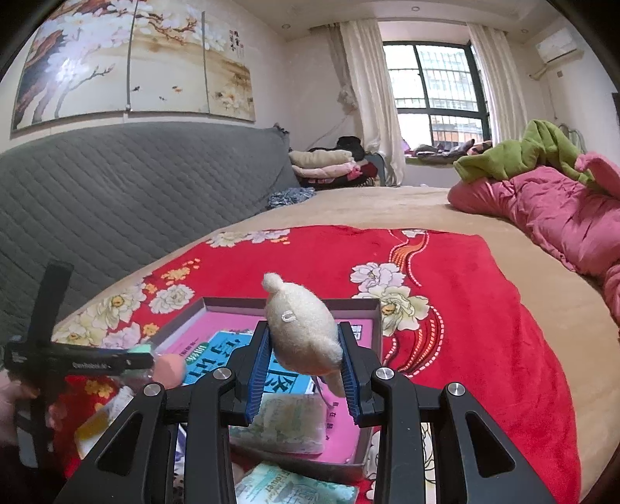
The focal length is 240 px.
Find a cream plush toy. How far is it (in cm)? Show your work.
Pixel: (304, 329)
Opposite edges: (272, 342), (337, 328)
Apparent span = √((337 - 272)² + (342 - 328)²) = 66 px
Physical span ≈ 3.0 cm
Distance = focal length × physical span / apparent span = 240 × 3.0 / 66 = 10.9 cm
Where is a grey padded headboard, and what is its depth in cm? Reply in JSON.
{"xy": [106, 200], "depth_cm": 55.3}
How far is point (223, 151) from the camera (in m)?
1.108
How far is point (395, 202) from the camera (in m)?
1.065
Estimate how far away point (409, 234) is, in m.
0.571
